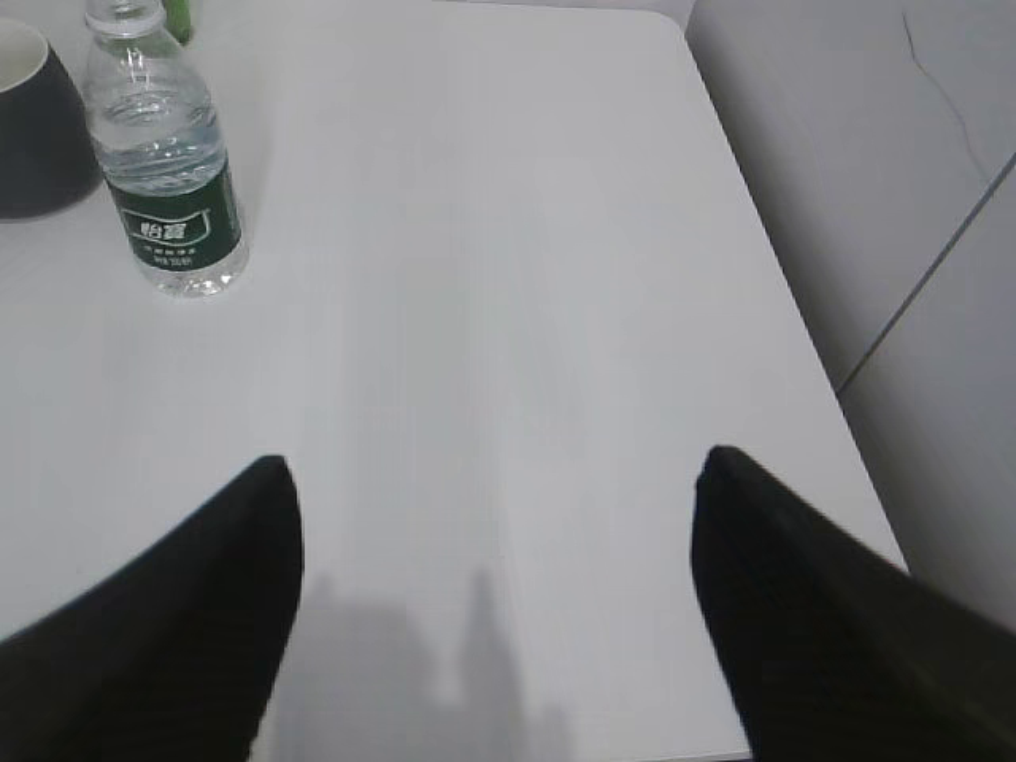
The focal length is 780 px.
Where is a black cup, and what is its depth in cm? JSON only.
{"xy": [48, 159], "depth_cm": 41.2}
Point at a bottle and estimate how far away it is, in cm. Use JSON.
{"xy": [153, 123], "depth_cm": 33.8}
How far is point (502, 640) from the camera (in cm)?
31.6
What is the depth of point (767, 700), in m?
0.094
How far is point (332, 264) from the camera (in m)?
0.447
